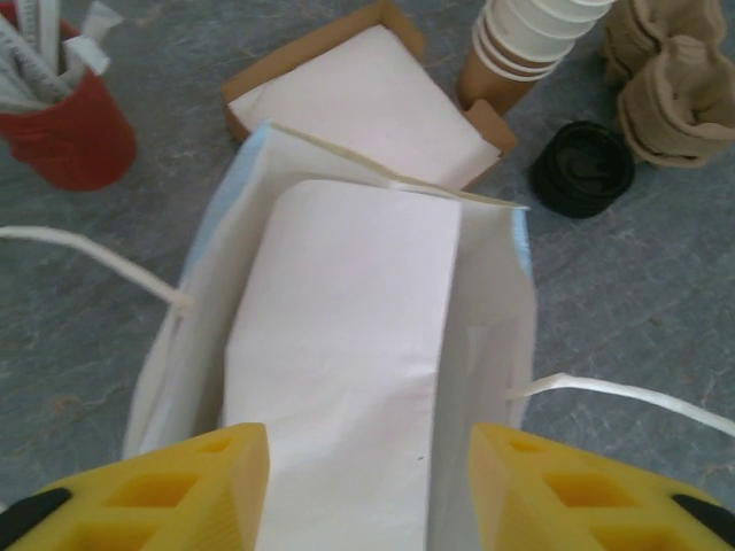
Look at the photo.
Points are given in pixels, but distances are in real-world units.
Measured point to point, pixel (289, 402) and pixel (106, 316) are 11.4 inches apart.
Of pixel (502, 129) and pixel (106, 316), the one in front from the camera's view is pixel (106, 316).
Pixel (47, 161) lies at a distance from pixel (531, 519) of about 16.7 inches.
